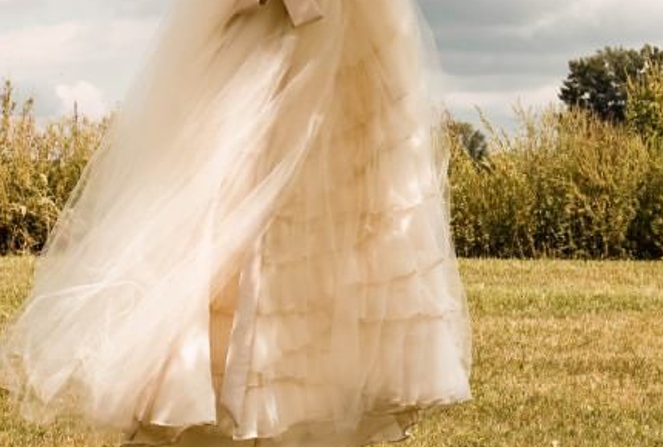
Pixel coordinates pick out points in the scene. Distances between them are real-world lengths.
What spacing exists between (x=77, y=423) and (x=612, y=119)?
35.3 feet

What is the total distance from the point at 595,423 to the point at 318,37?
11.0 ft

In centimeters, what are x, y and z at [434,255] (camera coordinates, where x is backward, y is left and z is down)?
(-380, -28, 9)

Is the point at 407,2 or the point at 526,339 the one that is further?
the point at 526,339

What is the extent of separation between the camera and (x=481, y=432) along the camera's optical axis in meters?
6.35

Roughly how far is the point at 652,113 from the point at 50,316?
10.3 meters

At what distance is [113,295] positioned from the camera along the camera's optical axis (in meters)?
3.57

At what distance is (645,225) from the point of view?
1251 cm

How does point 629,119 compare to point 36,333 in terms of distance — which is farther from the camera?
point 629,119

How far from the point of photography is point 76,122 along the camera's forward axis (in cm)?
1314

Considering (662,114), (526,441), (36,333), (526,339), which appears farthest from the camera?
(662,114)

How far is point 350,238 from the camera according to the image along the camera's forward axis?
374 cm

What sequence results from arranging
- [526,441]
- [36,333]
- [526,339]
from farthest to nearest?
[526,339]
[526,441]
[36,333]

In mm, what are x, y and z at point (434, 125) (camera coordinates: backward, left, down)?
(-3874, -289, -276)

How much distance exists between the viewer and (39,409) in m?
3.58

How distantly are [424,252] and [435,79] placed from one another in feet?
1.72

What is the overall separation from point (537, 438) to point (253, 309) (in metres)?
2.97

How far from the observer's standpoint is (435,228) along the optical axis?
12.5 feet

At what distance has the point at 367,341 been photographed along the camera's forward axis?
3.68m

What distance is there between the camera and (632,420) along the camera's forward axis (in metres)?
6.58

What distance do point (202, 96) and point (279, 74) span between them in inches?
8.8

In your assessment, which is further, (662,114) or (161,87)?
(662,114)

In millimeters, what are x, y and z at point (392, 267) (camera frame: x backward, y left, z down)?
(-3739, -165, 118)
